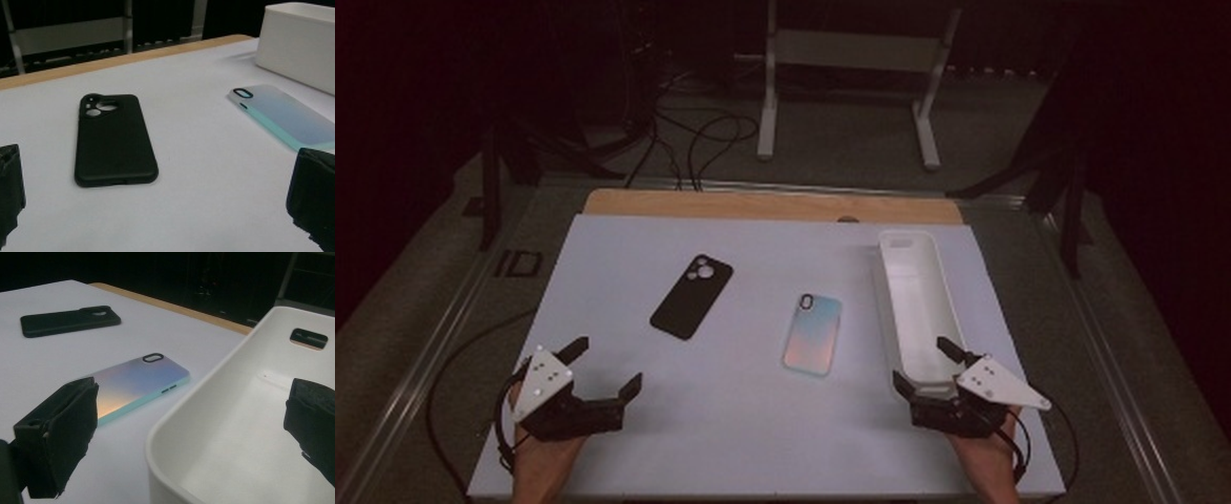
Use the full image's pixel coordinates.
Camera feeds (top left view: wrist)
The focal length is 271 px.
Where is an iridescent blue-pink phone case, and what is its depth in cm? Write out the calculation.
Location: (291, 115)
Edges: (237, 88), (332, 148)
Size in pixels = √((332 − 237)² + (148 − 88)²) = 112 px
Real size ≈ 14.3 cm
Depth = focal length × real size ÷ size in pixels = 271 × 14.3 ÷ 112 = 34.6 cm
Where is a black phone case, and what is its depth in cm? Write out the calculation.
Location: (113, 139)
Edges: (77, 140), (149, 140)
Size in pixels = 149 − 77 = 72 px
Real size ≈ 7.5 cm
Depth = focal length × real size ÷ size in pixels = 271 × 7.5 ÷ 72 = 28.2 cm
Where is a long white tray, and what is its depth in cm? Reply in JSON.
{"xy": [330, 53], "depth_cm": 37.4}
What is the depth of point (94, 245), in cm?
19.7
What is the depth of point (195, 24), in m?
2.646
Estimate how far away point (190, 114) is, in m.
0.348
